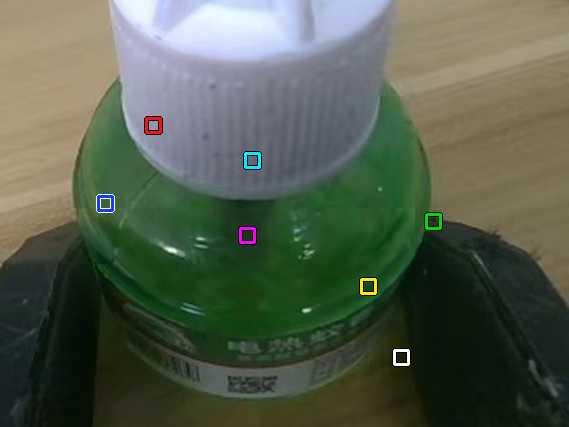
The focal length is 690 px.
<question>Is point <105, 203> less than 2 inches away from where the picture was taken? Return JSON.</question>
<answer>{"estimate": false}</answer>
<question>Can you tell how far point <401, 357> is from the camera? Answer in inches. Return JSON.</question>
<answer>{"estimate_in": 3.6}</answer>
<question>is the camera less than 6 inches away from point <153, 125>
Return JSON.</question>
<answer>{"estimate": true}</answer>
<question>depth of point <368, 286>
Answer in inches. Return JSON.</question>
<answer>{"estimate_in": 3.1}</answer>
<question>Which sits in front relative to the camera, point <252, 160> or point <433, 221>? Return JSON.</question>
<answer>{"estimate": "point <252, 160>"}</answer>
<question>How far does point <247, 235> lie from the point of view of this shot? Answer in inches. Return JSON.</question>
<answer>{"estimate_in": 2.9}</answer>
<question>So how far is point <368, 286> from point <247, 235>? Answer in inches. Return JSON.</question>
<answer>{"estimate_in": 0.6}</answer>
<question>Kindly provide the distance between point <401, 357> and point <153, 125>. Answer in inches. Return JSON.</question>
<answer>{"estimate_in": 1.8}</answer>
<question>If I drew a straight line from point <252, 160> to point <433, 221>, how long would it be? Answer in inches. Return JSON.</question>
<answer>{"estimate_in": 1.4}</answer>
